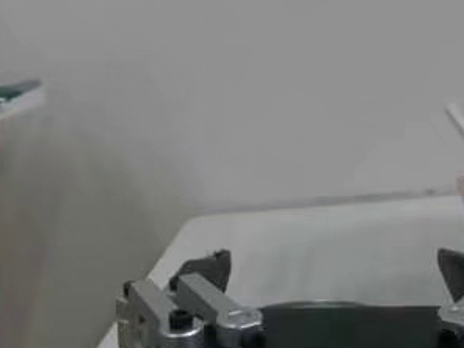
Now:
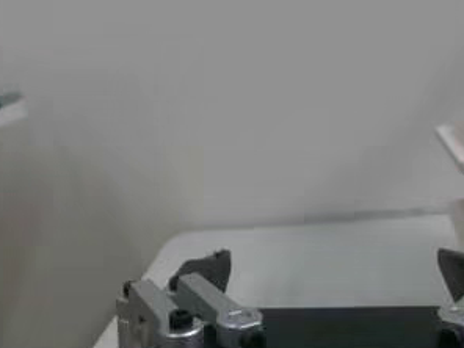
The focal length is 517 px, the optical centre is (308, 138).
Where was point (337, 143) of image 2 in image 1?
[350, 125]
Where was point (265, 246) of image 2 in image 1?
[280, 227]
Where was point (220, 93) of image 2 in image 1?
[233, 77]
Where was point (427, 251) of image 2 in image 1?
[440, 230]
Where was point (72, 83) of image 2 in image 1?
[88, 70]
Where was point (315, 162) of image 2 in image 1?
[328, 144]
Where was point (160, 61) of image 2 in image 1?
[174, 47]
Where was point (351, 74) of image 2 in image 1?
[363, 56]
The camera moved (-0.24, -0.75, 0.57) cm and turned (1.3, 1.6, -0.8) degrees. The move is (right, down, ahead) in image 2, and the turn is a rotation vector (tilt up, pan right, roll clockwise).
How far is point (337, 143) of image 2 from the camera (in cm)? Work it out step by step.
Same point in image 1: (350, 125)
Lens distortion: small
Without the rotation = (350, 125) rotated by (-1.3, -1.6, 0.8) degrees = (336, 137)
Shift in y = 137 - 143 = -6 px, too small to triangulate
Estimated depth: about 66.3 cm
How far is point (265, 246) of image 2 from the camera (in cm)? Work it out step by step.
Same point in image 1: (280, 227)
Lens distortion: small
Without the rotation = (280, 227) rotated by (-1.3, -1.6, 0.8) degrees = (264, 239)
Shift in y = 239 - 246 = -7 px, too small to triangulate
Estimated depth: about 63.1 cm
